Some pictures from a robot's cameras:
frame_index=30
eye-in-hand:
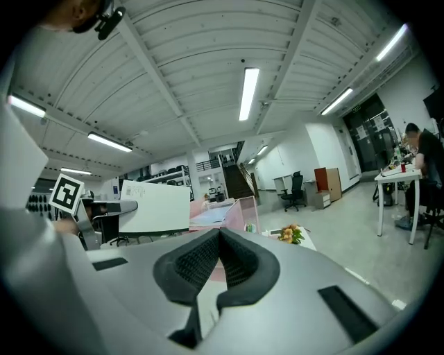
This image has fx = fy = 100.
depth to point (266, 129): 3.4 m
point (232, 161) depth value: 5.2 m
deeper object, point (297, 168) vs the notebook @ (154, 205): Point (297, 168)
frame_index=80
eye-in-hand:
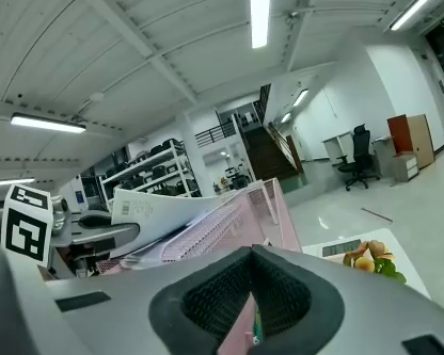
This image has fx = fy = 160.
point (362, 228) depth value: 1.3 m
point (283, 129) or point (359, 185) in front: Point (359, 185)
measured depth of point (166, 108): 3.2 m
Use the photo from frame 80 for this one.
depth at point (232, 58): 2.3 m
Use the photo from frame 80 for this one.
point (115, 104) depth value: 2.5 m
